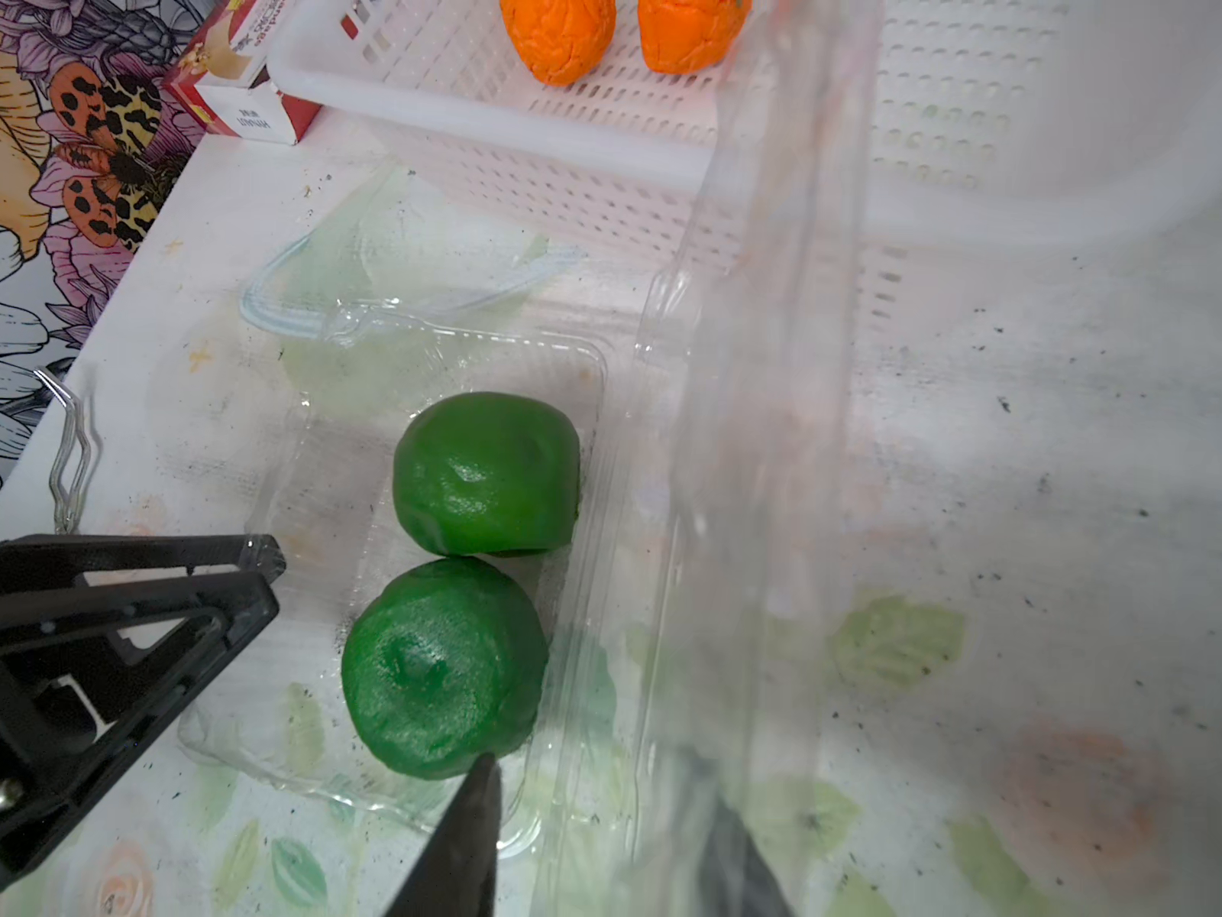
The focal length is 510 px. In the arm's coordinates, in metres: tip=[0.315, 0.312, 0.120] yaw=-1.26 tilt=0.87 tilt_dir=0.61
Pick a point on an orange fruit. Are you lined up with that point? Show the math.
Orange fruit: pixel (562, 33)
Going straight down, the gripper lands at: (682, 725)
Gap right in the picture ≈ -0.039 m
Gap up in the picture ≈ 0.320 m
Picture right, in the arm's axes = (cos(yaw), sin(yaw)) = (cos(-1.26), sin(-1.26)) = (0.306, -0.952)
Picture up, in the arm's axes = (-sin(yaw), cos(yaw)) = (0.952, 0.306)
Move = gap right × picture right + gap up × picture up = -0.039 × (0.306, -0.952) + 0.320 × (0.952, 0.306) = (0.293, 0.135) m
Target = tip + move = (0.315, 0.312) + (0.293, 0.135) = (0.608, 0.447) m
Length of the move = √(0.293² + 0.135²) = 0.323 m
Lined up (within 0.02 m)? 0.323 ≥ 0.02, so no
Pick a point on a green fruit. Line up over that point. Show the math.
Green fruit: pixel (445, 654)
Going straight down, the gripper lands at: (682, 725)
Gap right in the picture ≈ -0.075 m
Gap up in the picture ≈ 0.022 m
Picture right, in the arm's axes = (cos(yaw), sin(yaw)) = (cos(-1.26), sin(-1.26)) = (0.306, -0.952)
Picture up, in the arm's axes = (-sin(yaw), cos(yaw)) = (0.952, 0.306)
Move = gap right × picture right + gap up × picture up = -0.075 × (0.306, -0.952) + 0.022 × (0.952, 0.306) = (-0.002, 0.078) m
Target = tip + move = (0.315, 0.312) + (-0.002, 0.078) = (0.313, 0.390) m
Length of the move = √((-0.002)² + 0.078²) = 0.078 m
Lined up to begin with (within 0.02 m)? 0.078 ≥ 0.02, so no
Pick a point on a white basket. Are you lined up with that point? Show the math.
White basket: pixel (1031, 125)
Going straight down, the gripper lands at: (682, 725)
Gap right in the picture ≈ 0.165 m
Gap up in the picture ≈ 0.229 m
Picture right, in the arm's axes = (cos(yaw), sin(yaw)) = (cos(-1.26), sin(-1.26)) = (0.306, -0.952)
Picture up, in the arm's axes = (-sin(yaw), cos(yaw)) = (0.952, 0.306)
Move = gap right × picture right + gap up × picture up = 0.165 × (0.306, -0.952) + 0.229 × (0.952, 0.306) = (0.268, -0.087) m
Target = tip + move = (0.315, 0.312) + (0.268, -0.087) = (0.583, 0.225) m
Length of the move = √(0.268² + (-0.087)²) = 0.282 m
Lined up (within 0.02 m)? 0.282 ≥ 0.02, so no
